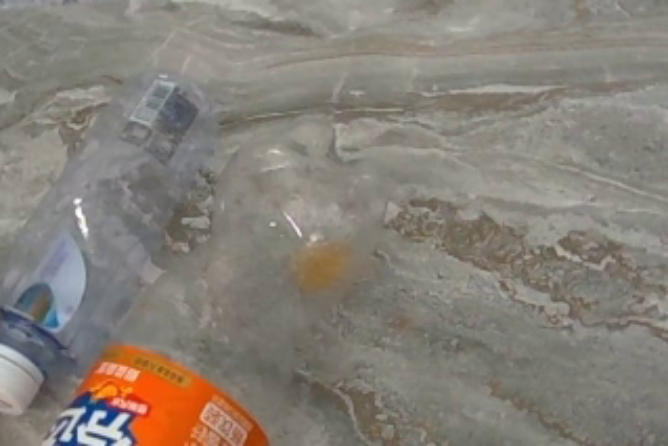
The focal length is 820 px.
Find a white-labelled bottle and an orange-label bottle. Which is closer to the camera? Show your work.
White-labelled bottle: pixel (72, 275), depth ≈ 35.5 cm
Orange-label bottle: pixel (151, 436), depth ≈ 25.8 cm
Compare the depths: 25.8 < 35.5
Closer: orange-label bottle
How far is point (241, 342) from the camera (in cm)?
35.5
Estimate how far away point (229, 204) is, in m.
0.414
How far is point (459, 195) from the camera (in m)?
0.373
